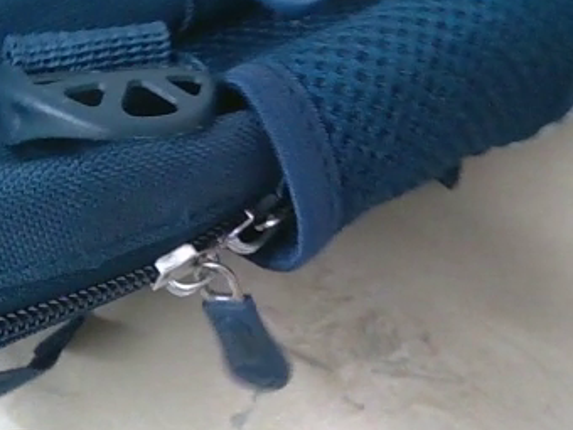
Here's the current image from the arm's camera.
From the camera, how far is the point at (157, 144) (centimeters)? Close to 10.8 centimeters.
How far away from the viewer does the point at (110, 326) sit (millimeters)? Its depth is about 296 millimeters.
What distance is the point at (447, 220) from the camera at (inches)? About 9.9 inches from the camera.
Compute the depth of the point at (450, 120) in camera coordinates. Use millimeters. Looks like 125 millimeters.
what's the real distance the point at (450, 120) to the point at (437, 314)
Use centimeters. Just about 12.5 centimeters.
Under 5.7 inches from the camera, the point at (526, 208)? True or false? false
